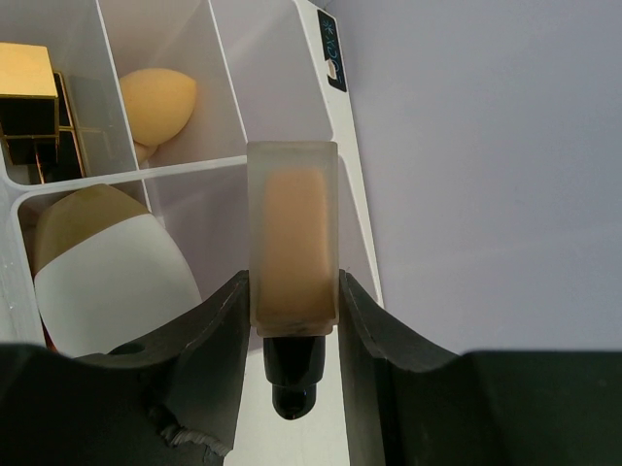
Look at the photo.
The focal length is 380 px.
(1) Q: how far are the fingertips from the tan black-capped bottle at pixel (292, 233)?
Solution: Approximately 1.0 inches.
